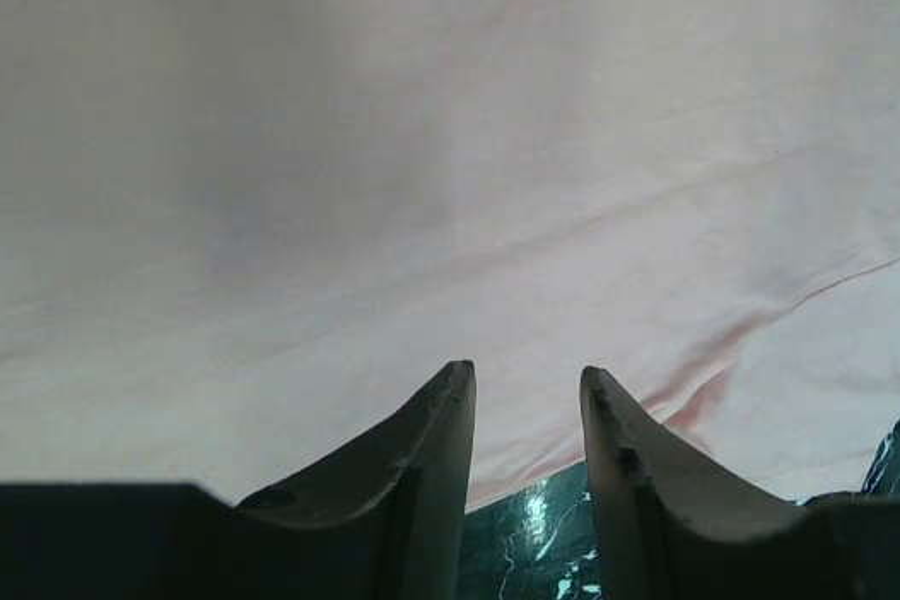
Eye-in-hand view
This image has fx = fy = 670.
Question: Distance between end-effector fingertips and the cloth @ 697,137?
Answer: 11.3 centimetres, roughly.

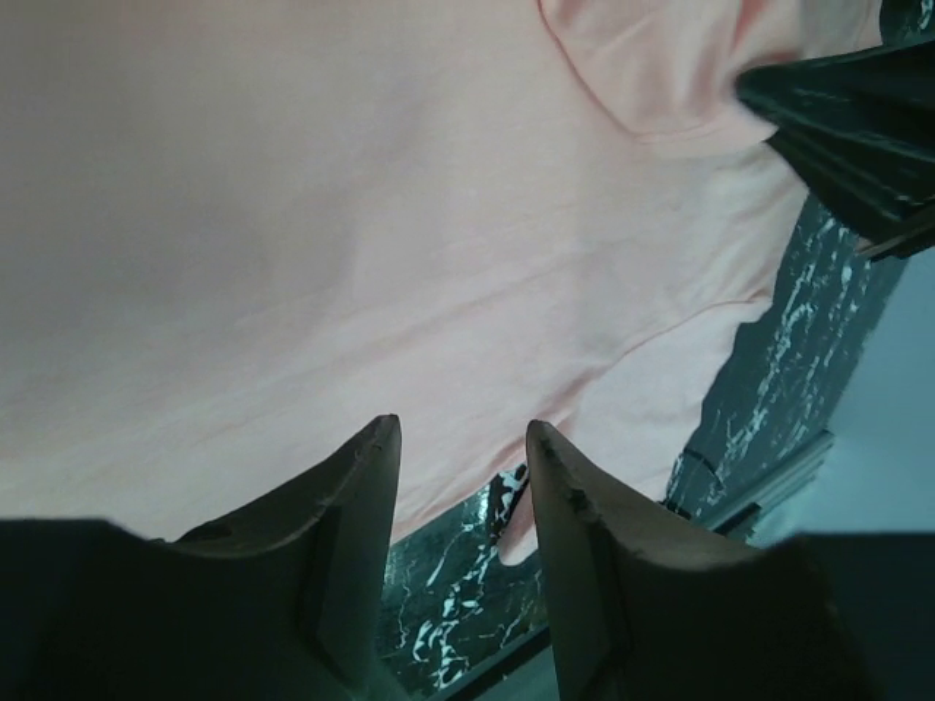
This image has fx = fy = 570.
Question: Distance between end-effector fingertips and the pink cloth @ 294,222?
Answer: 7.9 centimetres, roughly.

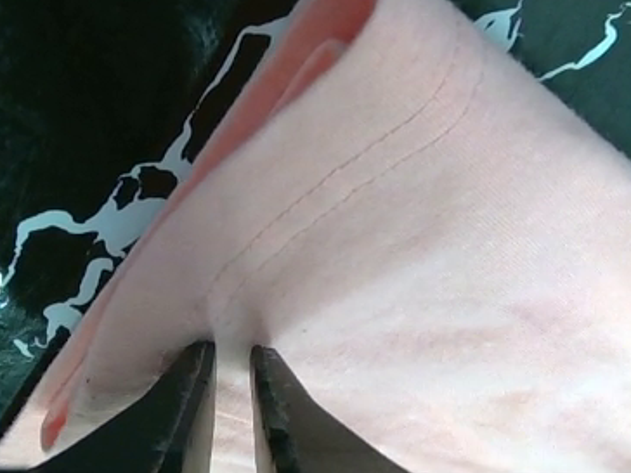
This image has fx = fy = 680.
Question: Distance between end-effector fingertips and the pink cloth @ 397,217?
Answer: 4.7 centimetres, roughly.

